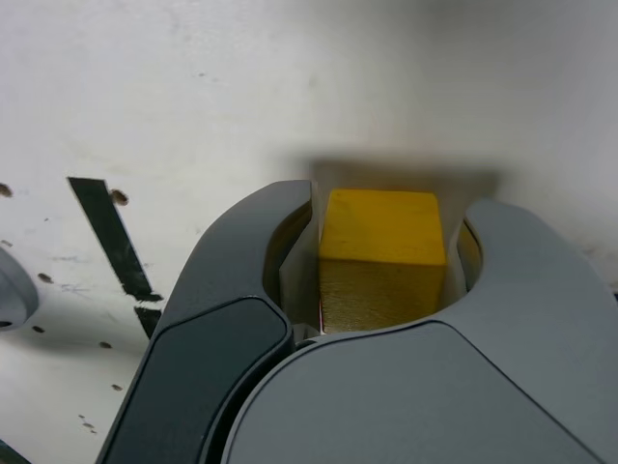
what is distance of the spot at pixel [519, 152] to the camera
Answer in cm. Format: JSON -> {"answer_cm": 13.5}
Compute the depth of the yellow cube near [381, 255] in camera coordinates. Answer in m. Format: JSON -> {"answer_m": 0.114}
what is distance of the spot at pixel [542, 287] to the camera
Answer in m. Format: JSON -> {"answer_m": 0.070}
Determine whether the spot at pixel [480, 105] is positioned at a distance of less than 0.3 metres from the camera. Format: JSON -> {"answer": true}
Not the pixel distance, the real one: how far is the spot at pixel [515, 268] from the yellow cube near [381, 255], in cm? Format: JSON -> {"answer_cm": 4.3}
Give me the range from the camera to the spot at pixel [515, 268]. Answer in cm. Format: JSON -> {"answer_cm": 7.5}
